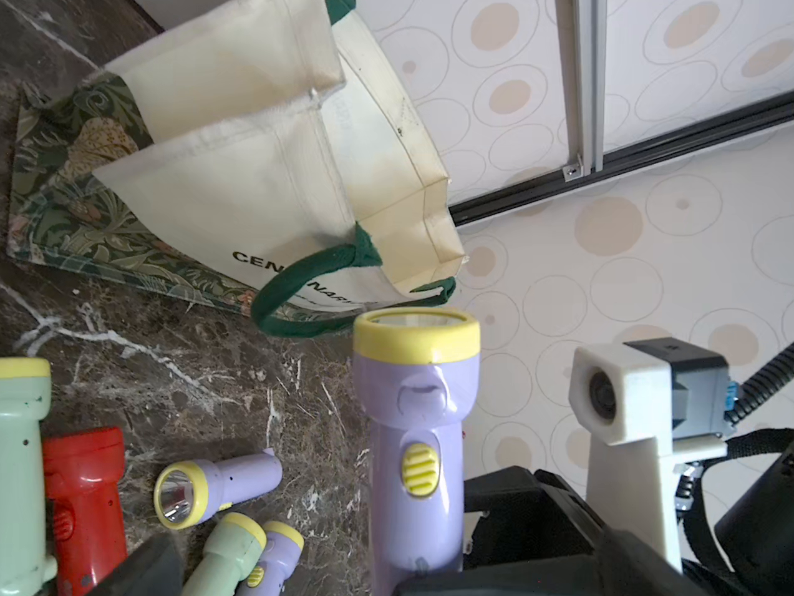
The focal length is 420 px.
Quick one: the green handle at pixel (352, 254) relative to the gripper fingertips, in inches, axes x right, y down, z forward? -> (-0.8, -3.3, 5.7)
